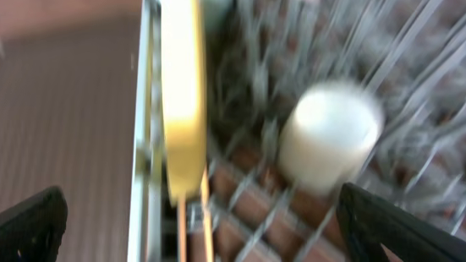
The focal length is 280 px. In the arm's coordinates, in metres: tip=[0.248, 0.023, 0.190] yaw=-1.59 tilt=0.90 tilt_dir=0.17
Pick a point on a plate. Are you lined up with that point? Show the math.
Plate: at (181, 84)
Where the gripper would land if lowered vertically: (244, 230)
Gap right in the picture ~ -0.012 m
Gap up in the picture ~ 0.062 m
Picture right, in the arm's axes = (cos(yaw), sin(yaw)) = (cos(-1.59), sin(-1.59)) = (-0.019, -1.000)
Picture up, in the arm's axes = (-sin(yaw), cos(yaw)) = (1.000, -0.019)
Move = gap right * picture right + gap up * picture up = -0.012 * (-0.019, -1.000) + 0.062 * (1.000, -0.019) = (0.062, 0.011) m
Goal = tip + move = (0.248, 0.023) + (0.062, 0.011) = (0.310, 0.034) m
Distance to move = sqrt(0.062**2 + 0.011**2) = 0.063 m
Lined up (within 0.02 m)? 0.063 >= 0.02, so no
